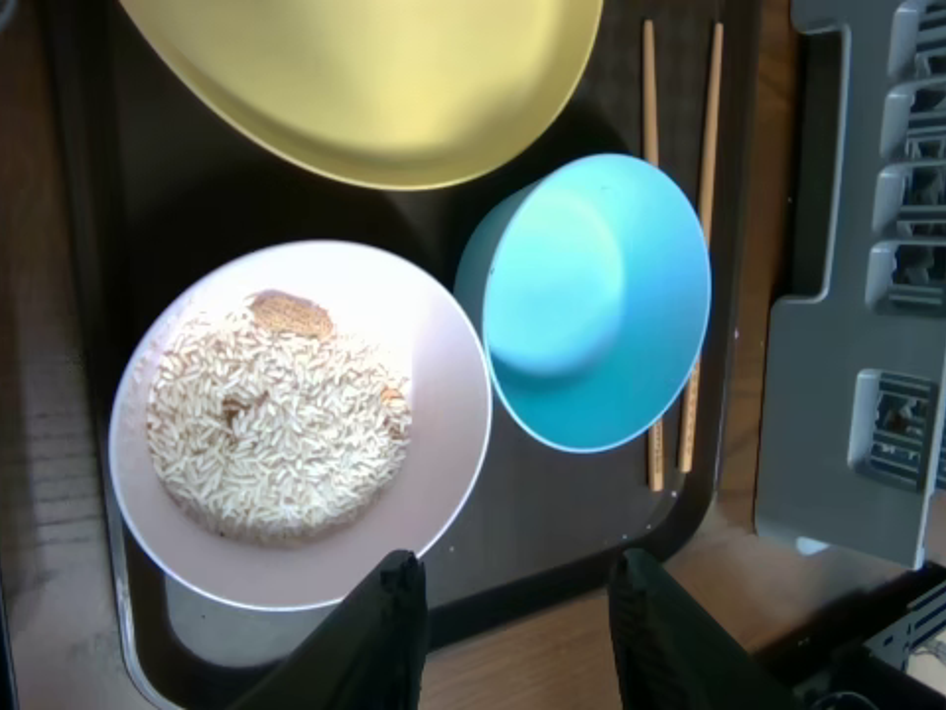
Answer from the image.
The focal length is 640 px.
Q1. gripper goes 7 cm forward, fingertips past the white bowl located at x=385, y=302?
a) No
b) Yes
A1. a) No

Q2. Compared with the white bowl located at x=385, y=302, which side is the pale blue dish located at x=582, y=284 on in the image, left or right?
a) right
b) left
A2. a) right

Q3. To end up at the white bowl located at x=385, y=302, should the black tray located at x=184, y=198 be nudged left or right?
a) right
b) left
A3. a) right

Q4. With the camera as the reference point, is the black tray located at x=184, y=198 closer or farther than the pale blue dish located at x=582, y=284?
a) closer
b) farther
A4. a) closer

